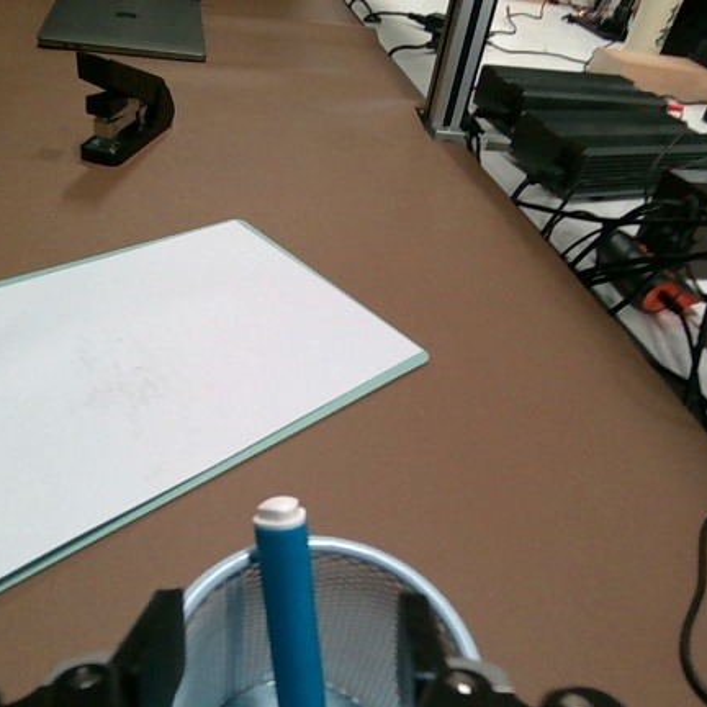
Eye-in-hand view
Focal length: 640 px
The gripper should point straight at the cup at (359, 570). How far must it move in each in-plane direction? Reply in plain English.
Answer:
The offset is 1.8 cm to the right and 0.1 cm up.
Which way in the onboard image, up or down, gets the tool pointing at the marker at (295, 657)? Reply in plain English.
Answer:
Go down.
